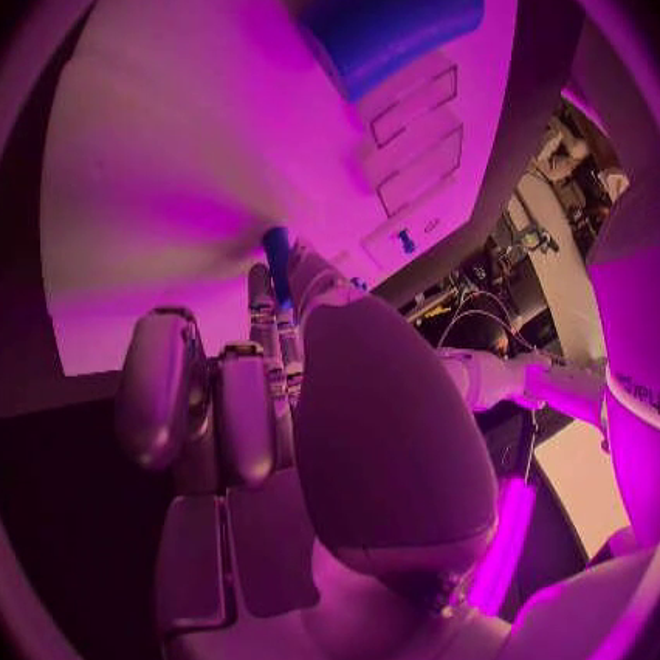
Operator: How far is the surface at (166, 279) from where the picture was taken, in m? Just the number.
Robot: 0.112
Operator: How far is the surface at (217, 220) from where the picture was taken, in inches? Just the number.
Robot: 4.1
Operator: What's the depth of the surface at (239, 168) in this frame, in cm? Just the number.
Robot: 8.6
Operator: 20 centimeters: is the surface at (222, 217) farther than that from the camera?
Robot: no
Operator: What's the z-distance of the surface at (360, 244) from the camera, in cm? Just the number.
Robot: 20.5
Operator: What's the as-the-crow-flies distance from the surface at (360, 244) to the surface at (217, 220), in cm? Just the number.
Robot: 14.0
